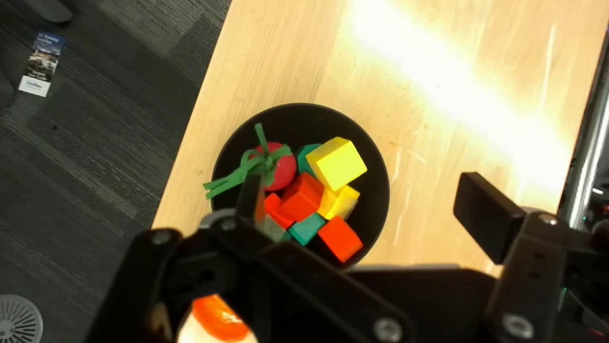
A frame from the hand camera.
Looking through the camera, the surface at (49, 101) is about 117.5 cm away.
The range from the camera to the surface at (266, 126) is 34.6 cm.
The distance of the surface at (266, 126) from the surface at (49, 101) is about 118.4 cm.
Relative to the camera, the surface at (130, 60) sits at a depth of 120.7 cm.
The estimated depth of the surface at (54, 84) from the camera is 117.9 cm.
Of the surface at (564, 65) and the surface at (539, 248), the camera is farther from the surface at (564, 65).
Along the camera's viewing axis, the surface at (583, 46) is 45.4 cm out.
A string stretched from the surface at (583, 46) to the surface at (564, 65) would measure 3.9 cm.
